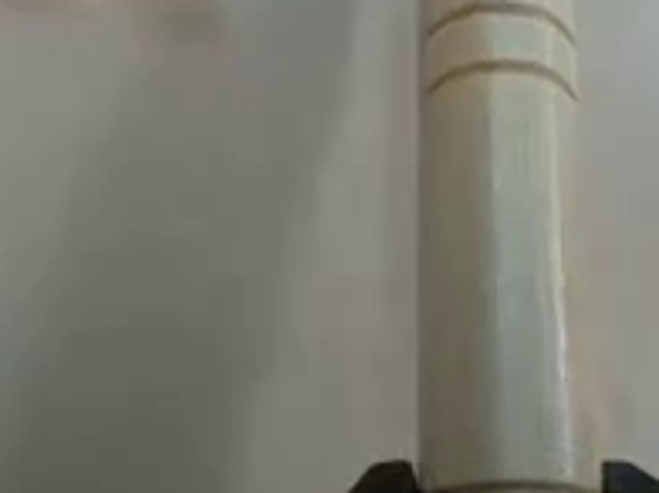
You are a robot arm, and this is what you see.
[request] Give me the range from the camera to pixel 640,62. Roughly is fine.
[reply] From the look of it, pixel 640,62 is 15 centimetres from the camera.
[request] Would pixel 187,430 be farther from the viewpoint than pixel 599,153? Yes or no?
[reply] no
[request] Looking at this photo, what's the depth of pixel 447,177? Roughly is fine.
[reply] Relative to the camera, pixel 447,177 sits at a depth of 11 centimetres.
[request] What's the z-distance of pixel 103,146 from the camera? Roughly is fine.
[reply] Along the camera's viewing axis, pixel 103,146 is 13 centimetres out.
